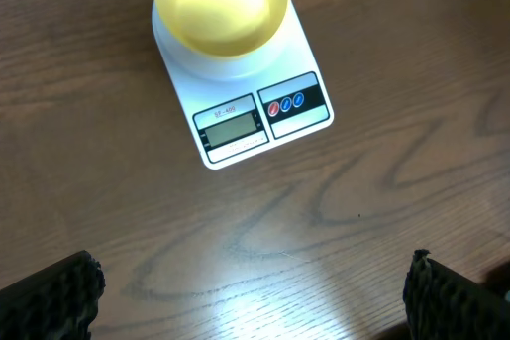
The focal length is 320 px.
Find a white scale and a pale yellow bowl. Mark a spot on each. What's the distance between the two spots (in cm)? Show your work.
White scale: at (253, 96), depth ≈ 34.1 cm
Pale yellow bowl: at (222, 17), depth ≈ 32.2 cm
Gap across the image ≈ 8.2 cm
Depth gap = 34.1 - 32.2 = 1.9 cm
Distance = √(gap across the image² + depth gap²) = √(8.2² + 1.9²) = 8.4 cm
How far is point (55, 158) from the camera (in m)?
0.336
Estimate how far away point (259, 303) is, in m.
0.350
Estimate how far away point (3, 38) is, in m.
0.337
